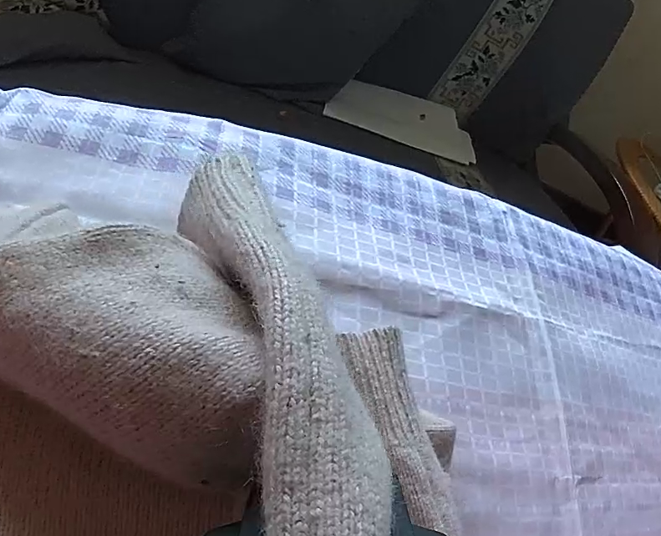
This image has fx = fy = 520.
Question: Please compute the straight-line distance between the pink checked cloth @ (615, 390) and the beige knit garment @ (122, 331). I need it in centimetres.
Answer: It comes to 37.9 cm.

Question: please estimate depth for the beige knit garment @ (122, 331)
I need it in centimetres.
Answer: Around 10.1 cm.

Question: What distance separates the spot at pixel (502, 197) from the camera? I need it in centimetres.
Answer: I'd say 106.8 cm.

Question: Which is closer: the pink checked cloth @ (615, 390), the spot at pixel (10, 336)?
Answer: The spot at pixel (10, 336) is closer.

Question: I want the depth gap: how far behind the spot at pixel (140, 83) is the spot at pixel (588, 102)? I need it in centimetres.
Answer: Around 39.1 cm deeper.

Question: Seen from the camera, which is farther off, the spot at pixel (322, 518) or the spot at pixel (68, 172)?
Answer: The farther one is the spot at pixel (68, 172).

